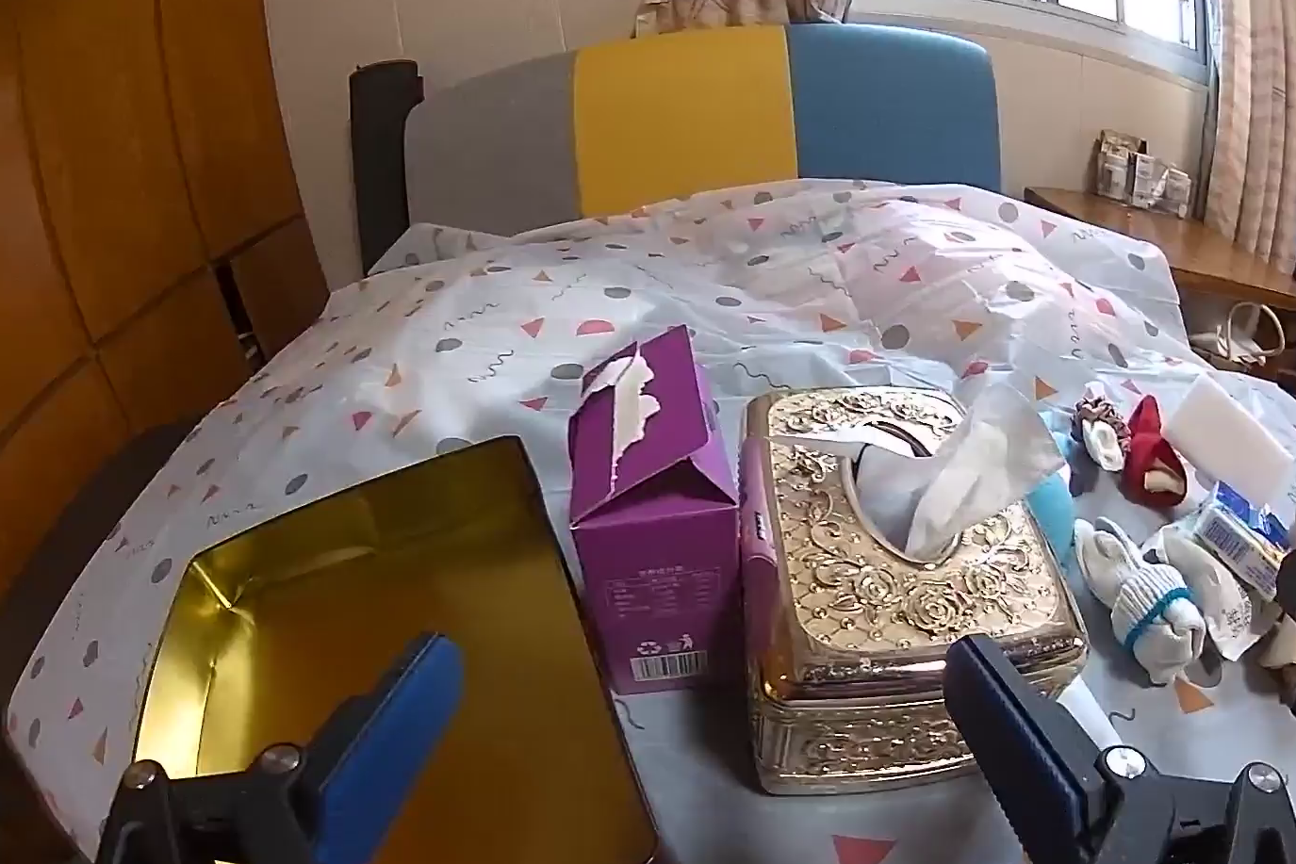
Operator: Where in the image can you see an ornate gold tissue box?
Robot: (903, 589)
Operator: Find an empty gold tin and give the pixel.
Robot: (344, 607)
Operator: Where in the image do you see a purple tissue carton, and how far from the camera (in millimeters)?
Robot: (652, 523), 196 mm
